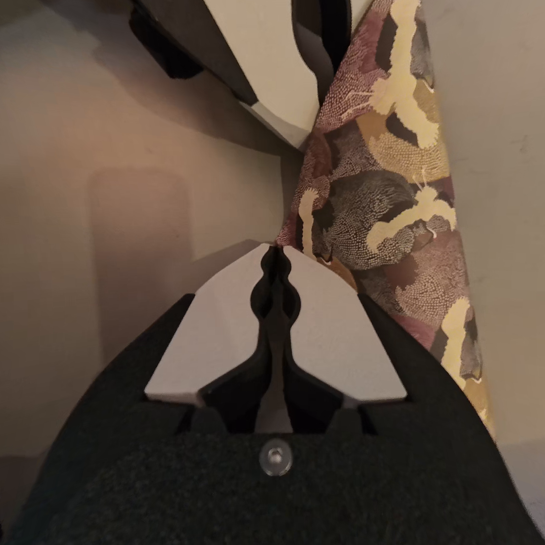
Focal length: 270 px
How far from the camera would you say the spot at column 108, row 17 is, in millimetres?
139 millimetres.
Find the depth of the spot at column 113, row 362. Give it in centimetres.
7.1 centimetres.
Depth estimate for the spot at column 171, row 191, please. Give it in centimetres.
14.4 centimetres.
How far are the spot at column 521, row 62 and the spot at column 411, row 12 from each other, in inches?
4.0 inches.
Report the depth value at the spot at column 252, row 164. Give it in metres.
0.143 metres.
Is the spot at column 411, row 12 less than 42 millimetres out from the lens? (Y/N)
N.
